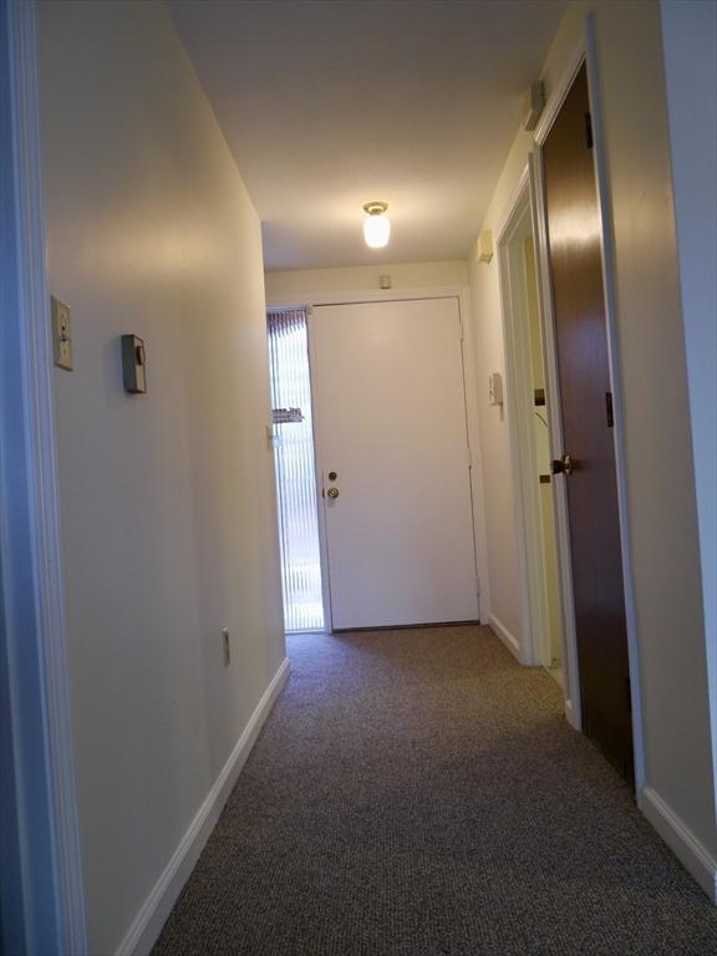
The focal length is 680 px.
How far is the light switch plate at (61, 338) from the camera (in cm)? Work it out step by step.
Edge pixels: (59, 299), (63, 370)
Actual size ~ 11.5 cm
Size in pixels = sqrt((63 - 59)**2 + (370 - 299)**2) = 71 px
Distance = focal length * actual size / size in pixels = 680 * 11.5 / 71 = 110.1 cm
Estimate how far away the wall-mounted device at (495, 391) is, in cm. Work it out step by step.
Edge pixels: (495, 372), (495, 406)
Actual size ~ 17.6 cm
Size in pixels = 406 - 372 = 34 px
Distance = focal length * actual size / size in pixels = 680 * 17.6 / 34 = 352.0 cm
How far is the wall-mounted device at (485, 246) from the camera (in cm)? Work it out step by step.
Edge pixels: (486, 229), (486, 263)
Actual size ~ 17.7 cm
Size in pixels = 263 - 229 = 34 px
Distance = focal length * actual size / size in pixels = 680 * 17.7 / 34 = 354.0 cm
